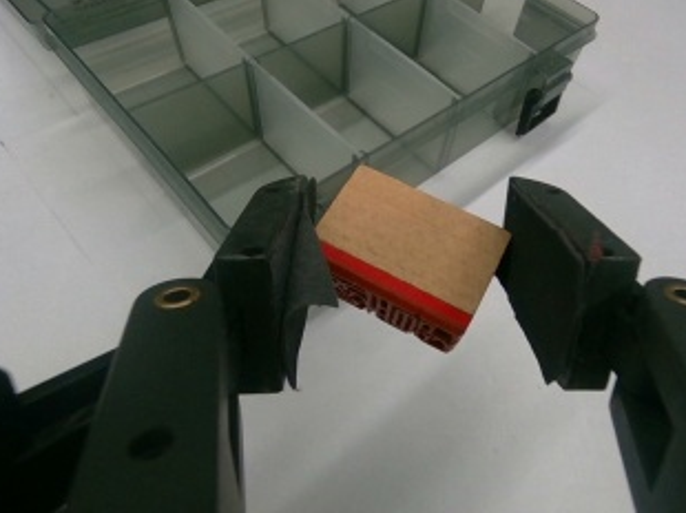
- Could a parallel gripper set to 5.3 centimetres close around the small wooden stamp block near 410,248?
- Yep.
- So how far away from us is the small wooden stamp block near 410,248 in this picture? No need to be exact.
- 10 centimetres.
